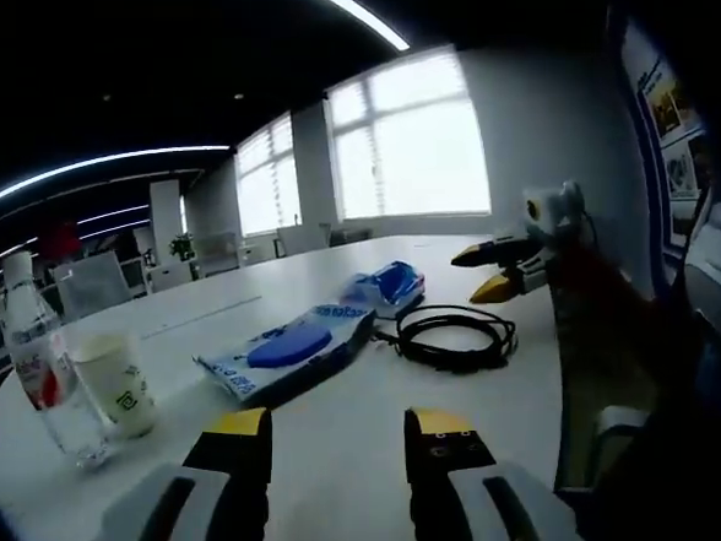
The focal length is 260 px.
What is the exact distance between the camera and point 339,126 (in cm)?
288.7

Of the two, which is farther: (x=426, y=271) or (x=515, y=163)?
(x=515, y=163)

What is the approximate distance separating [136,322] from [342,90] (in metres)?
3.333

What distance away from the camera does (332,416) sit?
0.587 ft

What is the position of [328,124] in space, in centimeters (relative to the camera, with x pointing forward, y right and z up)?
(289.4, -38.2, 185.1)

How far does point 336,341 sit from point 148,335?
0.386 metres

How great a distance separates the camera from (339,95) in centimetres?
277.3

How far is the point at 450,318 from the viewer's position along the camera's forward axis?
13.03 inches

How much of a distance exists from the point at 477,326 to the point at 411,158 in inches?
98.44

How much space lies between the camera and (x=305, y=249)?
1962mm

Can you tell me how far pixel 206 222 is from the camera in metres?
5.407

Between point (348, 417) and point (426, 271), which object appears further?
point (426, 271)

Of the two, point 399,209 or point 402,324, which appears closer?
point 402,324

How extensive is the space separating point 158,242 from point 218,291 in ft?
17.297

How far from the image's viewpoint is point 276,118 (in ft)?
11.359

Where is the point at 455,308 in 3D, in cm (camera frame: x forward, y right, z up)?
(37.8, 14.7, -5.6)

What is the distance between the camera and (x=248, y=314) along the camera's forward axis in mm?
442
